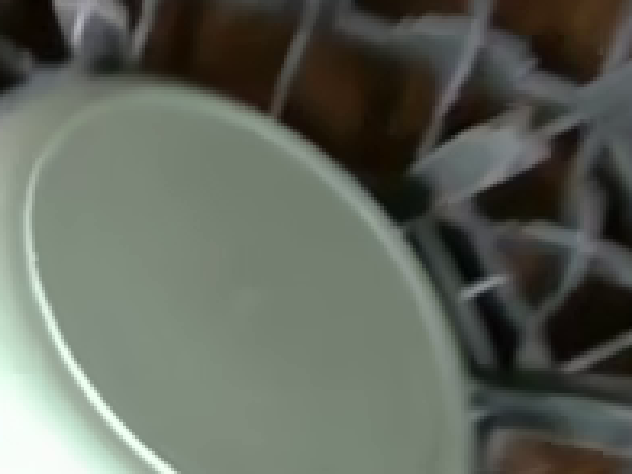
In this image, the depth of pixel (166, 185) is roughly 170 mm.
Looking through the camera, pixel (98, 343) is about 144 mm away.
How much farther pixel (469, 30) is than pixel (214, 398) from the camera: 99 mm.
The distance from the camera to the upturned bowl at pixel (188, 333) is 157 mm.
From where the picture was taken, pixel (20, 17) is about 252 mm away.
